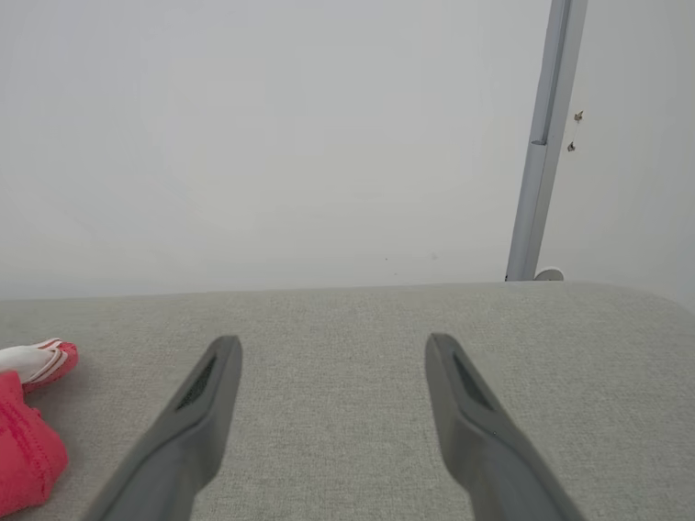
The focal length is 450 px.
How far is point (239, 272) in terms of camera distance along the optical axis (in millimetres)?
620

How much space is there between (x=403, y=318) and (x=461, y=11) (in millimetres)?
340

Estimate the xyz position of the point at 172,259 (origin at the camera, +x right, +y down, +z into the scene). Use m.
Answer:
(-0.236, -0.001, 0.605)

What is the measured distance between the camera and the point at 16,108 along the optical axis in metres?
0.51

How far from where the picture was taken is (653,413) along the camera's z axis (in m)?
0.31

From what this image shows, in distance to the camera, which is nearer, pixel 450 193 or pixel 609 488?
pixel 609 488

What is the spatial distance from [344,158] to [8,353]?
0.41 meters

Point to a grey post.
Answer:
[544, 124]

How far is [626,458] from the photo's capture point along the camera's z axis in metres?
0.28

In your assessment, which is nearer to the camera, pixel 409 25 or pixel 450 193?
pixel 409 25

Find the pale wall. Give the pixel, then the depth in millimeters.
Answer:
(103, 124), 523 millimeters

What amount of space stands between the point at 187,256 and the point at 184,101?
0.20m

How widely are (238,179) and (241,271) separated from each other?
0.13m

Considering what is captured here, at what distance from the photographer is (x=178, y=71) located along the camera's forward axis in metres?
0.50

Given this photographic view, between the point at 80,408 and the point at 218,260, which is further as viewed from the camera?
the point at 218,260

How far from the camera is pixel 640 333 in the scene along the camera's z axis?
15.70 inches

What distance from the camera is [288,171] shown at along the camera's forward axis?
0.56 meters

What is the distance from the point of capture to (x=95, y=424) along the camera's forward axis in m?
0.29

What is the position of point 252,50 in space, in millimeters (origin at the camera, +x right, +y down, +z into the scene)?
(-105, -231, 502)
